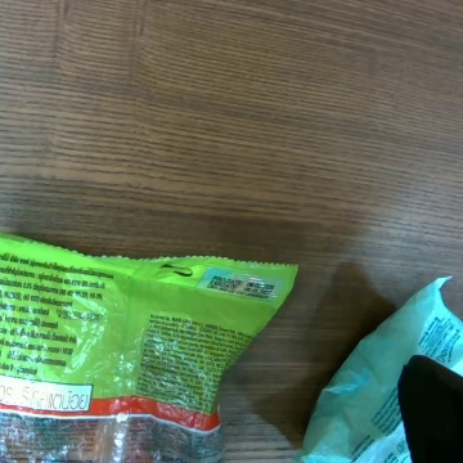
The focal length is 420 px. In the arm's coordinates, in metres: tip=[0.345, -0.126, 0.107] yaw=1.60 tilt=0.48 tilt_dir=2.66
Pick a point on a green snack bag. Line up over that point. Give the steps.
Green snack bag: at (113, 335)
Going straight down, the gripper lands at: (140, 300)
Gap right in the image: about -0.011 m
Gap up in the image: about -0.015 m
Image right, in the arm's axes = (cos(yaw), sin(yaw)) = (cos(1.60), sin(1.60)) = (-0.029, 1.000)
Image up, in the arm's axes = (-sin(yaw), cos(yaw)) = (-1.000, -0.029)
Move = gap right * image right + gap up * image up = -0.011 * (-0.029, 1.000) + (-0.015) * (-1.000, -0.029) = (0.015, -0.011) m
Target = tip + move = (0.345, -0.126) + (0.015, -0.011) = (0.360, -0.137) m
Length of the move = sqrt(0.015^2 + (-0.011)^2) = 0.019 m
Lined up before the move (within 0.02 m)? 0.019 < 0.02, so yes
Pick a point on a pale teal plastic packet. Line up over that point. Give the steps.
Pale teal plastic packet: at (354, 430)
Going straight down, the gripper lands at: (140, 300)
Gap right in the image: about 0.110 m
Gap up in the image: about -0.072 m
Image right, in the arm's axes = (cos(yaw), sin(yaw)) = (cos(1.60), sin(1.60)) = (-0.029, 1.000)
Image up, in the arm's axes = (-sin(yaw), cos(yaw)) = (-1.000, -0.029)
Move = gap right * image right + gap up * image up = 0.110 * (-0.029, 1.000) + (-0.072) * (-1.000, -0.029) = (0.069, 0.112) m
Target = tip + move = (0.345, -0.126) + (0.069, 0.112) = (0.414, -0.014) m
Length of the move = sqrt(0.069^2 + 0.112^2) = 0.132 m
Lined up before the move (within 0.02 m)? 0.132 >= 0.02, so no
